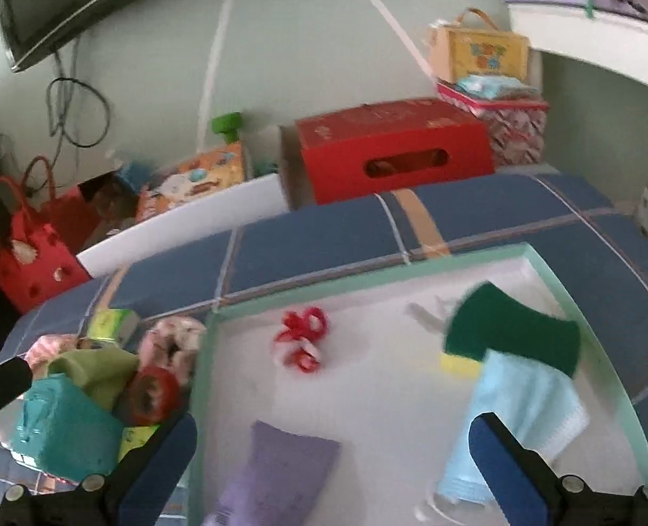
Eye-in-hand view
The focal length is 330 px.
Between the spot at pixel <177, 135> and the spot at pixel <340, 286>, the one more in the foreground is the spot at pixel <340, 286>.
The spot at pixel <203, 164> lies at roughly 59.4 cm from the camera.
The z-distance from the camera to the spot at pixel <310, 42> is 60.8 cm.
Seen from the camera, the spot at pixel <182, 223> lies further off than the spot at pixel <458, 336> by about 28.6 cm.
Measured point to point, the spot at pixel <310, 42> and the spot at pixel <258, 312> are 63.0 cm apart.
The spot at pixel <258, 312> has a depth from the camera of 27.7 cm.
